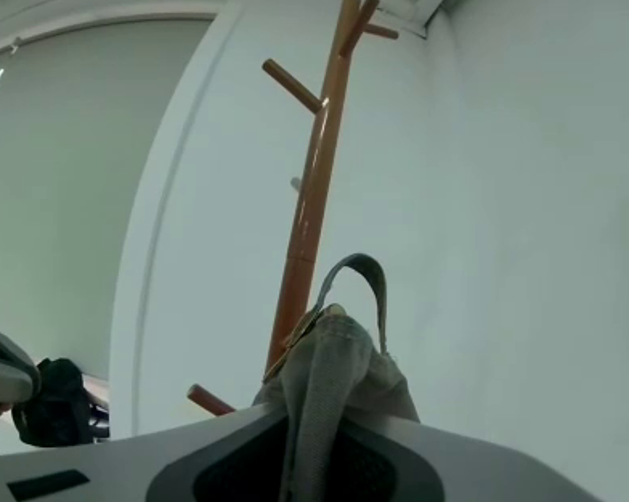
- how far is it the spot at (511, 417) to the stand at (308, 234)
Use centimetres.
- about 64.8 centimetres
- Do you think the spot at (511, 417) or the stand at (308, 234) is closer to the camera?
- the stand at (308, 234)
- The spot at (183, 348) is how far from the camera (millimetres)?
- about 699 millimetres
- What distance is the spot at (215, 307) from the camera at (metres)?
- about 0.736 metres
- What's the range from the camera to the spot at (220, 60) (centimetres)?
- about 88.3 centimetres
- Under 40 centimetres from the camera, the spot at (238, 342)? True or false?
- false
